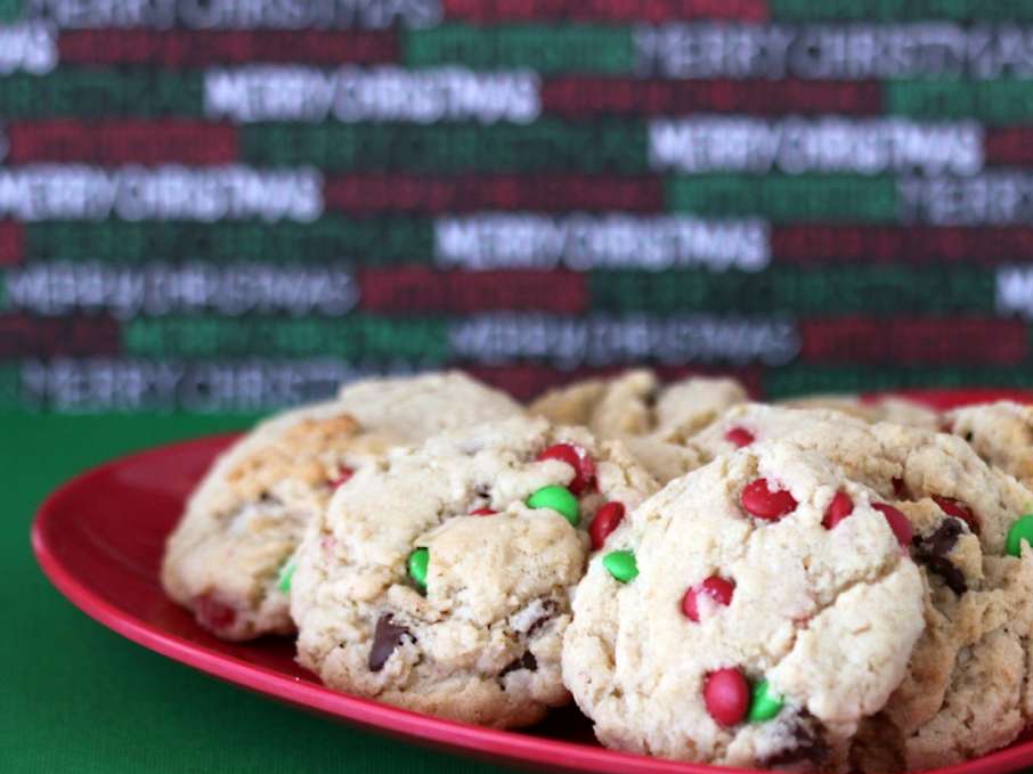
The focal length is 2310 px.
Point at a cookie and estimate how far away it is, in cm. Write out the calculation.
Location: (966, 583)
Opposite edges: (843, 413), (1018, 733)
Apparent size = √((1018 − 843)² + (733 − 413)²) = 365 px
Physical size ≈ 6.8 cm
Distance from the camera = focal length × physical size / apparent size = 2310 × 6.8 / 365 = 43.0 cm
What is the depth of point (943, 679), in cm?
41.5
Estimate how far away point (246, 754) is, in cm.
46.0
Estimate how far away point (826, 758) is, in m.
0.41
